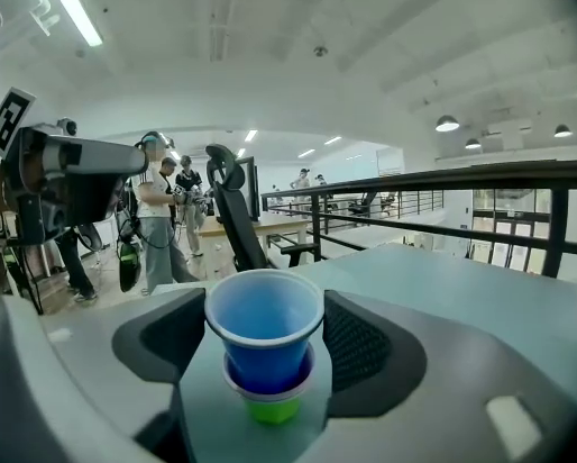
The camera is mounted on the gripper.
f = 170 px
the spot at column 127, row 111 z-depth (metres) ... 1.55
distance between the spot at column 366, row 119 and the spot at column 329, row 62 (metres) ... 1.53
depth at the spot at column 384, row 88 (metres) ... 3.10
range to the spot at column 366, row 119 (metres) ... 3.34
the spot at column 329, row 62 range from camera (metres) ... 2.42
